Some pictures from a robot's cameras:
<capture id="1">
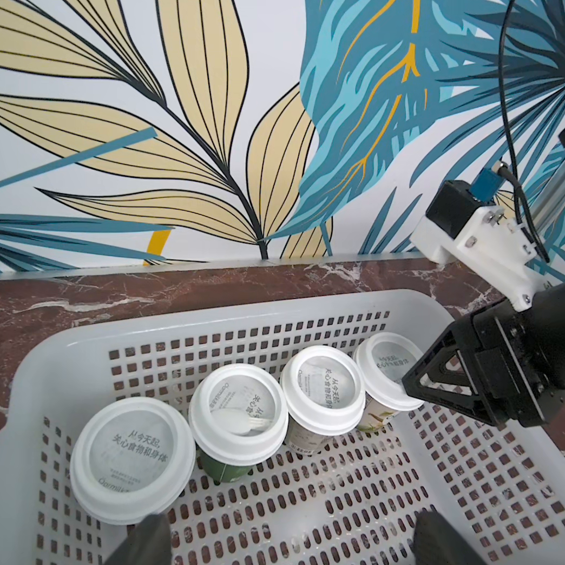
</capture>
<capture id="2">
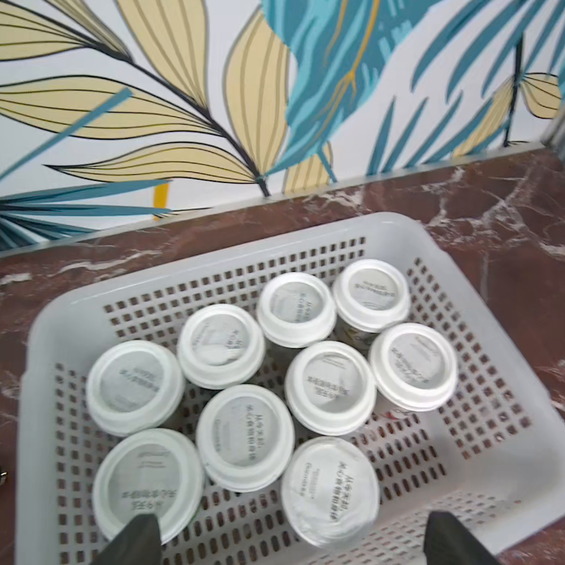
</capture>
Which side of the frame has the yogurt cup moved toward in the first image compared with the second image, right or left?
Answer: left
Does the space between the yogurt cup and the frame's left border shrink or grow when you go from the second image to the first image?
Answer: shrink
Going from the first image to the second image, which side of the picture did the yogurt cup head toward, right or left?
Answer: right
